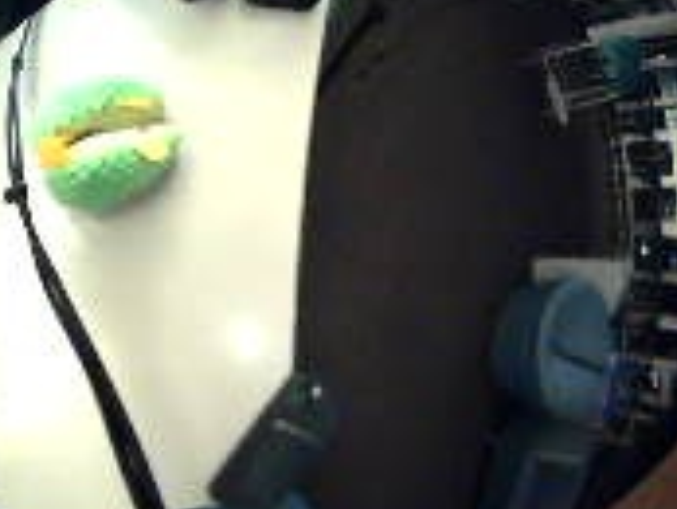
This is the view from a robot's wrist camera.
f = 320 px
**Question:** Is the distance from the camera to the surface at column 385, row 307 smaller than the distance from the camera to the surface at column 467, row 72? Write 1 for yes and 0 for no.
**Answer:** 1

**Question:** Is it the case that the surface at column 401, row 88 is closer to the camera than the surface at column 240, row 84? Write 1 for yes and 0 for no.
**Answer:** 0

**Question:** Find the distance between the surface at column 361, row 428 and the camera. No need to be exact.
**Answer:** The depth is 1.01 meters.

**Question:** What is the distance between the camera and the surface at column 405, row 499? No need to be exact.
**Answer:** Roughly 1.10 meters from the viewpoint.

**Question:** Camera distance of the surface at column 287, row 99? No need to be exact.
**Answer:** 0.25 meters or so.

